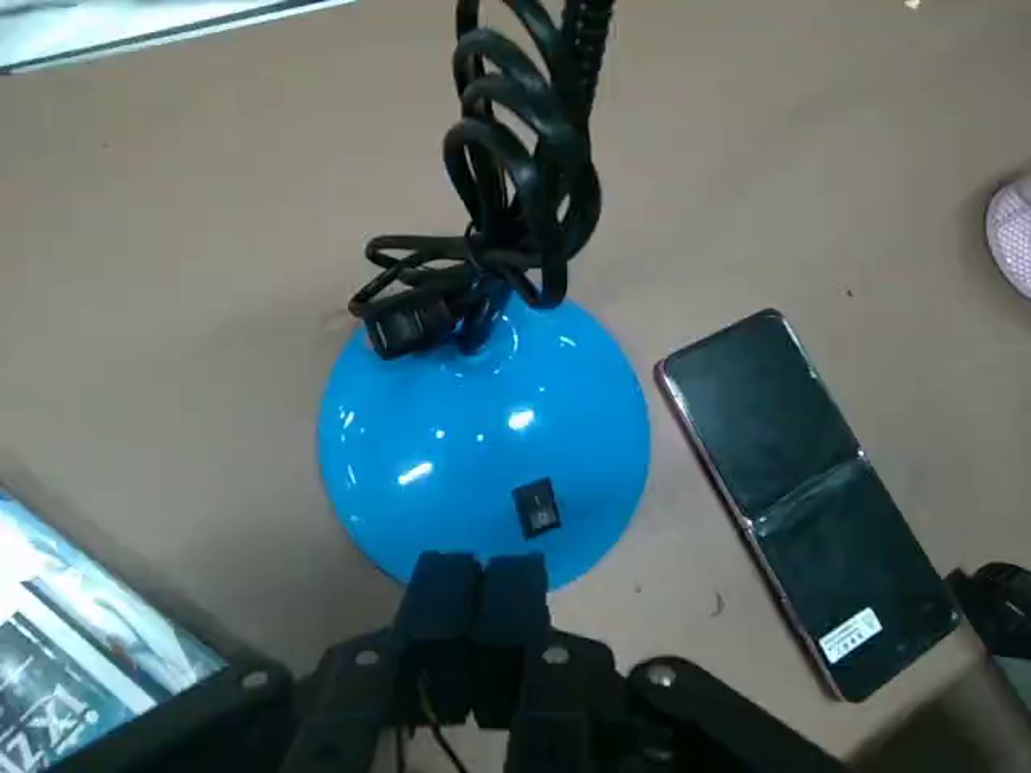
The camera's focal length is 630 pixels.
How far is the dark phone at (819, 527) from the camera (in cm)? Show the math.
Actual size ≈ 16.9 cm
Edge pixels: (705, 337), (904, 669)
Size in the image = √((904 − 705)² + (669 − 337)²) = 387 px
Distance = focal length × actual size / size in the image = 630 × 16.9 / 387 = 27.5 cm
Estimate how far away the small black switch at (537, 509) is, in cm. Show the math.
Actual size ≈ 1.8 cm
Edge pixels: (530, 483), (544, 531)
Size in the image = √((544 − 530)² + (531 − 483)²) = 50 px
Distance = focal length × actual size / size in the image = 630 × 1.8 / 50 = 22.7 cm
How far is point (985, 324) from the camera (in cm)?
33.5
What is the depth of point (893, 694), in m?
0.27
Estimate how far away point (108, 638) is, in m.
0.21
